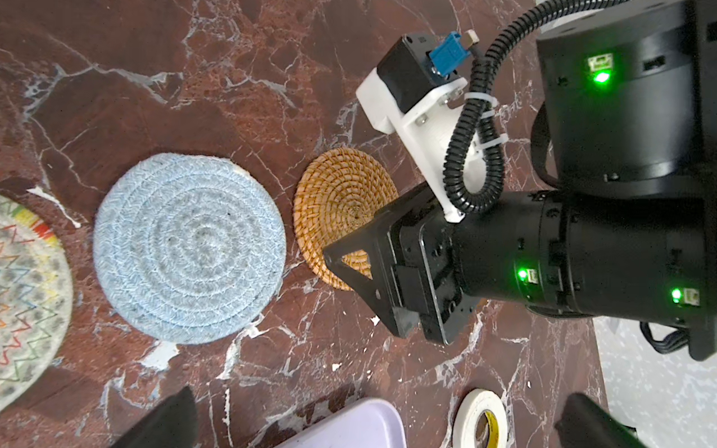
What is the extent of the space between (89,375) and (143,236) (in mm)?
69

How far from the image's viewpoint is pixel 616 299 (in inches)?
6.20

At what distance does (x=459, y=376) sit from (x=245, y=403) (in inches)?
8.30

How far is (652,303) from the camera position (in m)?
0.148

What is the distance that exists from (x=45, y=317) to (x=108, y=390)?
4.7cm

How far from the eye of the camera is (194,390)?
23.3 cm

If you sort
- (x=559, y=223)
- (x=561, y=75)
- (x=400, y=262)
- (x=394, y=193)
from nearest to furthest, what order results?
(x=561, y=75) < (x=559, y=223) < (x=400, y=262) < (x=394, y=193)

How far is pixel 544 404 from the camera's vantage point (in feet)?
1.496

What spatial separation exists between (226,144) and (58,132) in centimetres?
8.7

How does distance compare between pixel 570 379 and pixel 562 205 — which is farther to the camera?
pixel 570 379

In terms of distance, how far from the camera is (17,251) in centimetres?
18.6

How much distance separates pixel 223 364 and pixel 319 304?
7.4 centimetres

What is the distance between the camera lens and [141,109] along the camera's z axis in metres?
0.227

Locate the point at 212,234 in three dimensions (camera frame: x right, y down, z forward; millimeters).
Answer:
(-89, 5, 240)

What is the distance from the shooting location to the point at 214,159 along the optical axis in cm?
24.4

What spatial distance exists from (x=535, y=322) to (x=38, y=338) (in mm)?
464

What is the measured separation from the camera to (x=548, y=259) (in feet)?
0.561

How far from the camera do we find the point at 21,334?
7.29 inches

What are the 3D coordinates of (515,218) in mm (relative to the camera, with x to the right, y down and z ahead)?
(78, -3, 184)

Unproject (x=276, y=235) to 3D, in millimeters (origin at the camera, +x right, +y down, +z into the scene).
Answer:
(-55, 6, 264)

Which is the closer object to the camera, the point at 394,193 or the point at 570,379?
the point at 394,193

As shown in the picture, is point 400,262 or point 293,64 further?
point 293,64

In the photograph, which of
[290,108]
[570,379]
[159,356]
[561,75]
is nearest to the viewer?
[561,75]
